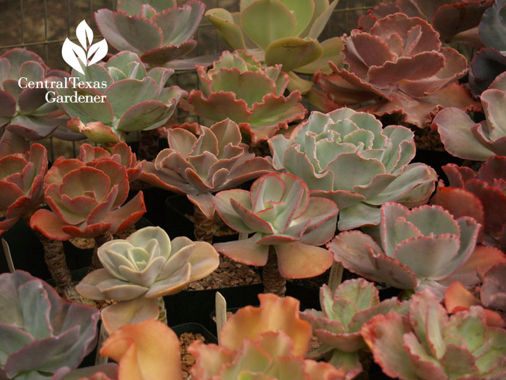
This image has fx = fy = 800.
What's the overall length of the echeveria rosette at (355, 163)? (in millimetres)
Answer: 195
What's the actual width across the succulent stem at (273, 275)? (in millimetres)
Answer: 21
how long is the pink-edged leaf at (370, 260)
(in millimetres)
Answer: 100
